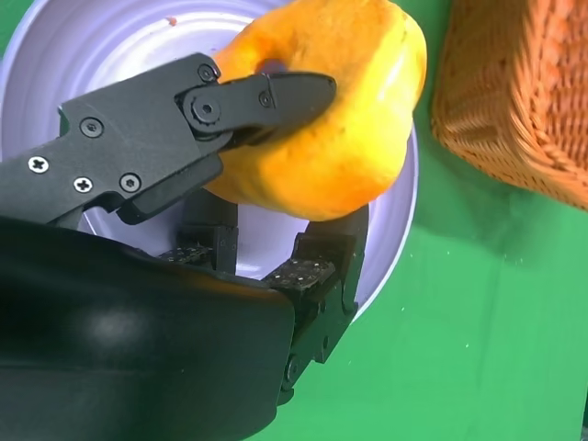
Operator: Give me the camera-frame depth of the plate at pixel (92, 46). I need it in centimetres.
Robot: 14.6 centimetres
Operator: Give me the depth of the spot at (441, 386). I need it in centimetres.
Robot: 25.8 centimetres
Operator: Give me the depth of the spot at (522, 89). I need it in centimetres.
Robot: 16.2 centimetres
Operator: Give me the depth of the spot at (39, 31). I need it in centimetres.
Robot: 12.6 centimetres
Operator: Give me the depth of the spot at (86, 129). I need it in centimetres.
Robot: 8.6 centimetres
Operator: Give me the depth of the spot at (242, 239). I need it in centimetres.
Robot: 18.4 centimetres
